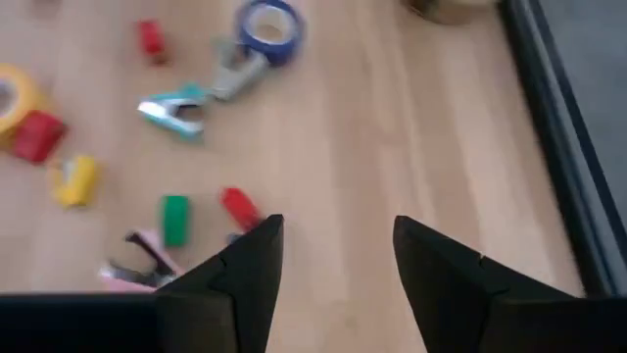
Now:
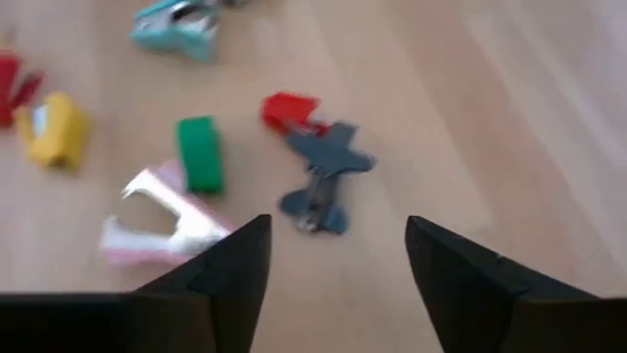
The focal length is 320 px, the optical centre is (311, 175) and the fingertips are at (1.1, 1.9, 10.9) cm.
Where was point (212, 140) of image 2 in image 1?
[185, 216]
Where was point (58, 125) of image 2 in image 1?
[81, 180]
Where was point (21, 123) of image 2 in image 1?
[52, 170]
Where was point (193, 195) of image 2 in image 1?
[166, 249]
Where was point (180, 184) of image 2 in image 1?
[159, 240]
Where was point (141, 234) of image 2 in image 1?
[126, 271]
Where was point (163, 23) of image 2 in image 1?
[168, 111]
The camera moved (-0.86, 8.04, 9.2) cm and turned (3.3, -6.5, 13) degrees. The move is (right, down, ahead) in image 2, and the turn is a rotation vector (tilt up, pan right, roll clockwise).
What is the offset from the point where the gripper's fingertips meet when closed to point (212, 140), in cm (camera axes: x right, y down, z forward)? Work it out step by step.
Same point in image 1: (185, 216)
Lens distortion: small
Without the rotation = (185, 216) rotated by (-3.3, 6.5, -13) degrees = (238, 256)
Disparity in y = 256 - 140 = 116 px
Pixels from centre = 256 - 175 = 81 px
Depth = (focal length * move down - pixels from centre * move ahead) / disparity = (320 * 8.04 - 81 * 9.2) / 116 = (2572.8 - 745.2) / 116 = 1827.6 / 116 = 15.8 cm
Right of the camera = (x - centre x) * depth / focal length = (212 - 311) * 15.8 / 320 = -4.9 cm
Down from the camera = (y - centre y) * depth / focal length = (140 - 175) * 15.8 / 320 = -1.7 cm
Offset = (right, down, depth) - fingertips = (-4.9, -1.7, 15.8) - (1.1, 1.9, 10.9) = (-6.0, -3.6, 4.9) cm
Between the fingers? no
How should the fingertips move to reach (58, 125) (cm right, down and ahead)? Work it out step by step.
Same point in image 1: (81, 180)
Lens distortion: small
Without the rotation = (81, 180) rotated by (-3.3, 6.5, -13) degrees = (139, 242)
Disparity in y = 242 - 125 = 117 px
Pixels from centre = 242 - 175 = 67 px
Depth = (focal length * move down - pixels from centre * move ahead) / disparity = (320 * 8.04 - 67 * 9.2) / 117 = (2572.8 - 616.4) / 117 = 1956.4 / 117 = 16.7 cm
Right of the camera ~ -13.4 cm
Down from the camera ~ -2.7 cm
Offset = (right, down, depth) - fingertips = (-13.4, -2.7, 16.7) - (1.1, 1.9, 10.9) = (-14.5, -4.6, 5.8) cm
Between the fingers? no
